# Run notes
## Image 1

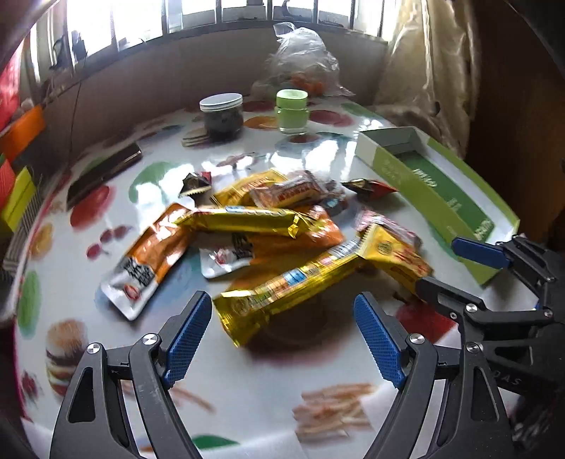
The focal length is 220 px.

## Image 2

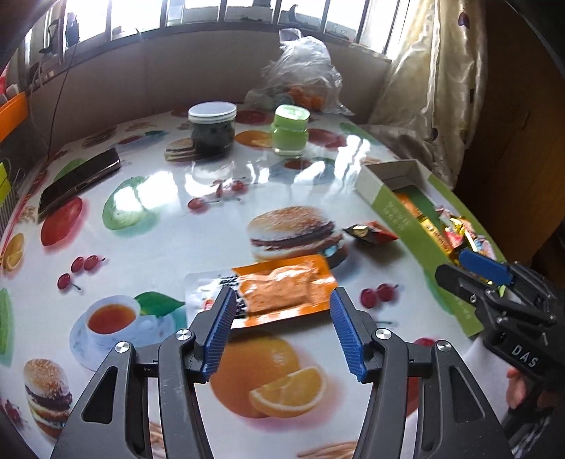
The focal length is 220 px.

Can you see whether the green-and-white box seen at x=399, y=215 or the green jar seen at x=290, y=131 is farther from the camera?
green jar
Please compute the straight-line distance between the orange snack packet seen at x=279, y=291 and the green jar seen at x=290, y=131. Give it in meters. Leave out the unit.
0.217
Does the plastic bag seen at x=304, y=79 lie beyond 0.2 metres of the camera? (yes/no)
Yes
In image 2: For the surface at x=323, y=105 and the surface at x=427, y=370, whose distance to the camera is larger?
surface at x=323, y=105
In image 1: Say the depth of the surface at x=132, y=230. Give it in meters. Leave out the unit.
0.198
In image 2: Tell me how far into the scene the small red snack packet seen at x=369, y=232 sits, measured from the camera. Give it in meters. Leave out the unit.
0.193
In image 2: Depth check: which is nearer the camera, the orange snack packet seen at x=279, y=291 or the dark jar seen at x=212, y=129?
orange snack packet
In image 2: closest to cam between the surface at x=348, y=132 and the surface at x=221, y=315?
surface at x=221, y=315
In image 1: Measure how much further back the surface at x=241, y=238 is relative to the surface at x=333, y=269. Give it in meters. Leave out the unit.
0.037
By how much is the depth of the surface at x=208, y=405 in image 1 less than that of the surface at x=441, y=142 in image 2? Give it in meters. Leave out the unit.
0.377
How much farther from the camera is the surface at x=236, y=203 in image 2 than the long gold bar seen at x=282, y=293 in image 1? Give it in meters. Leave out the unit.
0.090
